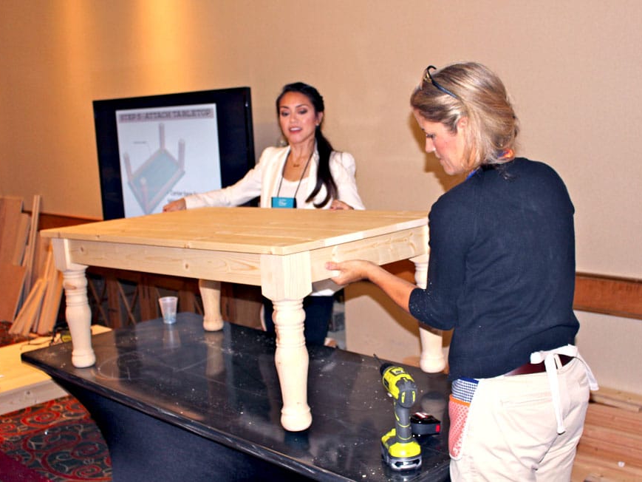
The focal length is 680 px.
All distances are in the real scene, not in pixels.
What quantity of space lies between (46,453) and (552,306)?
2.95 m

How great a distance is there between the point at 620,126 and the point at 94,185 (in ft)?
13.9

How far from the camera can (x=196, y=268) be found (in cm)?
195

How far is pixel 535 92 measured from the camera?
9.41 ft

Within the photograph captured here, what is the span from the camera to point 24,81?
244 inches

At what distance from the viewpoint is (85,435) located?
12.1ft

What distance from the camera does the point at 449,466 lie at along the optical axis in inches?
63.6

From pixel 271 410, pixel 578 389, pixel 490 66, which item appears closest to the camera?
pixel 578 389

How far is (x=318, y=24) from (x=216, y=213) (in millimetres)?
1504

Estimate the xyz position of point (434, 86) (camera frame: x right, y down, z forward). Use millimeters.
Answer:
(247, -336, 1481)

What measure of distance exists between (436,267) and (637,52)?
163 centimetres

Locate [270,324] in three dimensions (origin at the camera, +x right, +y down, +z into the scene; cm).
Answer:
(-23, 38, 304)

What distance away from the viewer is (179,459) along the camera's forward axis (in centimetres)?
236

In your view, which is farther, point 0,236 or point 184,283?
point 0,236

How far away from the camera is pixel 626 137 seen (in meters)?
2.64

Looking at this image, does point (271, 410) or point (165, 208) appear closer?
point (271, 410)

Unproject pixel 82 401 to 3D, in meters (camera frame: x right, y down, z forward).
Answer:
(-0.94, 0.63, 2.69)

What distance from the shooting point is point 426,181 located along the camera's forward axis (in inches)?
132

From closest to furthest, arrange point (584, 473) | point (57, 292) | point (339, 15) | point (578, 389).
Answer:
point (578, 389) < point (584, 473) < point (339, 15) < point (57, 292)

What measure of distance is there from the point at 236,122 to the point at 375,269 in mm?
2350

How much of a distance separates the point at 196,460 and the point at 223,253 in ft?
2.72

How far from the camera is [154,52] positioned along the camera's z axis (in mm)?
4747

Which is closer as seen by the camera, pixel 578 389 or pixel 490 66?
pixel 578 389
